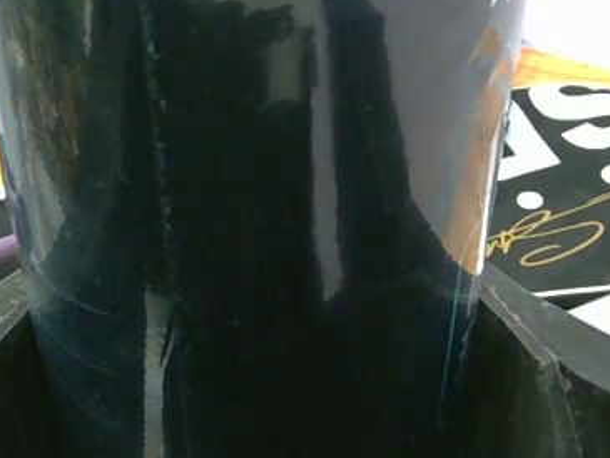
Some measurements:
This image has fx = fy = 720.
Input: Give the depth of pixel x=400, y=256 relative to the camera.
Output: 7.7 cm
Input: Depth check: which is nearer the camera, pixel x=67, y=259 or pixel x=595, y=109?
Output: pixel x=67, y=259
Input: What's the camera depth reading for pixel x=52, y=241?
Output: 7.7 cm
